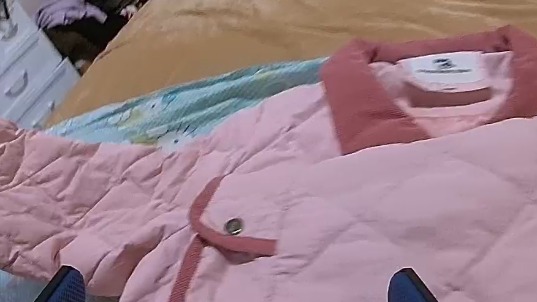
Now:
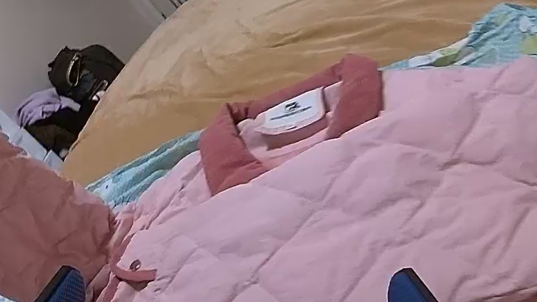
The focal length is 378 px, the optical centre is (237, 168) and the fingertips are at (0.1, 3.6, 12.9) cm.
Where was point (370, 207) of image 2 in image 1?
out of view
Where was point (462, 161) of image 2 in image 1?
out of view
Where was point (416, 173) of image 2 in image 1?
out of view
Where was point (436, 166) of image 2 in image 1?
out of view
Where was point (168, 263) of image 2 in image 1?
[300, 236]
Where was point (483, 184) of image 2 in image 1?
out of view
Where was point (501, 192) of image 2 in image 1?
out of view
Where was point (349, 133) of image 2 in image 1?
out of view
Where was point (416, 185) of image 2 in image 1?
out of view
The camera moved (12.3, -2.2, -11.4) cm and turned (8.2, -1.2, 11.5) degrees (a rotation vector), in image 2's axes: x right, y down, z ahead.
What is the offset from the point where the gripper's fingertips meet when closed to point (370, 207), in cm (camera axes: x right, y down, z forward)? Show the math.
In image 1: out of view, so can't triangulate
Depth ≈ 24.5 cm
Right of the camera ≈ 9.1 cm
Down from the camera ≈ 2.7 cm
From the fingertips = (right, down, depth) - fingertips = (9.1, 2.7, 24.5) - (0.1, 3.6, 12.9) = (9.0, -0.9, 11.6) cm
Is that point where the fingertips would close? no
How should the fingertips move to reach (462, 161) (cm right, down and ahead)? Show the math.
In image 1: out of view, so can't triangulate
Depth ≈ 23.2 cm
Right of the camera ≈ 15.9 cm
Down from the camera ≈ -0.5 cm
From the fingertips = (right, down, depth) - fingertips = (15.9, -0.5, 23.2) - (0.1, 3.6, 12.9) = (15.8, -4.1, 10.3) cm
Is that point where the fingertips would close? no
